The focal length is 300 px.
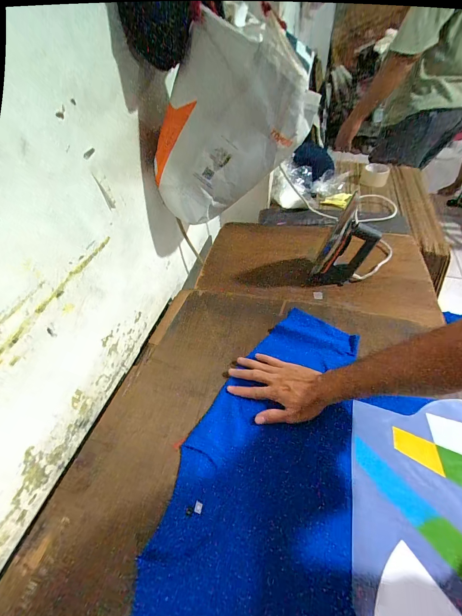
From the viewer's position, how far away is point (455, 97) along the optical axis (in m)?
1.271

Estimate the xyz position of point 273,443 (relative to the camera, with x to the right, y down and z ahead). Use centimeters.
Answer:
(6.9, 22.1, 48.7)

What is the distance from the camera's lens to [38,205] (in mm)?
361

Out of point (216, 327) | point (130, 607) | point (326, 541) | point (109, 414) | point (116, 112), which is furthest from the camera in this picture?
point (216, 327)

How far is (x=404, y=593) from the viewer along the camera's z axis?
36.4 centimetres

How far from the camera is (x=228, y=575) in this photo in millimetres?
394

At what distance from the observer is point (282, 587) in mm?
384

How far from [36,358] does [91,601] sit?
1.026ft

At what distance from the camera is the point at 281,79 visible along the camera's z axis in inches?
16.62

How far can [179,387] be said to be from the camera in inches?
22.76

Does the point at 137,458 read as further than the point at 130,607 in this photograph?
Yes

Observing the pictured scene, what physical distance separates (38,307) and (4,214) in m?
0.120

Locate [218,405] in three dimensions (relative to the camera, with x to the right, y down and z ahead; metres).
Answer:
(-0.022, 0.178, 0.544)

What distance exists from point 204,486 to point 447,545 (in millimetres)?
332

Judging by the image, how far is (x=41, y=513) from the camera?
44.0 centimetres

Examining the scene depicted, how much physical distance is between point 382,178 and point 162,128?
90.5cm

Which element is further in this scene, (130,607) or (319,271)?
(319,271)

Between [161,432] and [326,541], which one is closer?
[326,541]

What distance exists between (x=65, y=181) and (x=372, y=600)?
654 millimetres

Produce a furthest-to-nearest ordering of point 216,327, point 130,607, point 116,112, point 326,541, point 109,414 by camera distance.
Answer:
point 216,327 → point 109,414 → point 116,112 → point 326,541 → point 130,607

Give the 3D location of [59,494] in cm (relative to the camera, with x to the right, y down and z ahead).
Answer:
(-26.2, 28.6, 45.5)

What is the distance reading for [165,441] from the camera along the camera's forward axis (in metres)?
0.508

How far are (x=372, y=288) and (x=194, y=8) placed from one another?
2.059ft
